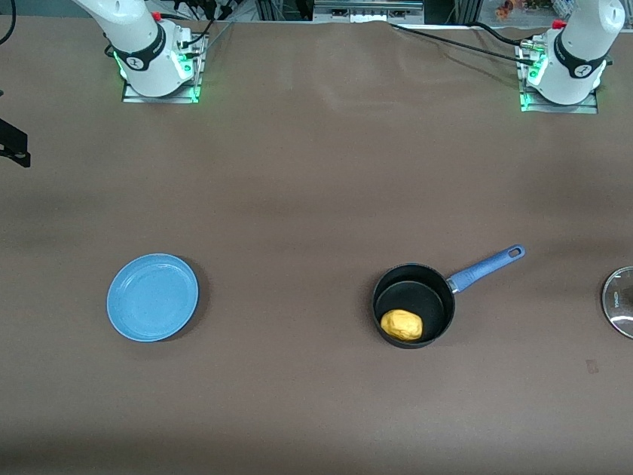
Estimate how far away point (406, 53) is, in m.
1.271
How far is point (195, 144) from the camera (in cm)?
121.8
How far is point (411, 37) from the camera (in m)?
1.291
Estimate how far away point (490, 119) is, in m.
1.241
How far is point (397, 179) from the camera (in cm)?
118.5
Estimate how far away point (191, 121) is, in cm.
123.3
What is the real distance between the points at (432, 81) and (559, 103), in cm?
32.7
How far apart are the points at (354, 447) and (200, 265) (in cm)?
52.2
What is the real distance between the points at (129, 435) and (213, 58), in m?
0.950
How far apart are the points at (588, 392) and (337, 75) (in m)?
0.959
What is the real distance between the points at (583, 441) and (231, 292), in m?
0.801
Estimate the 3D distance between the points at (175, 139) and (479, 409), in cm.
95.7
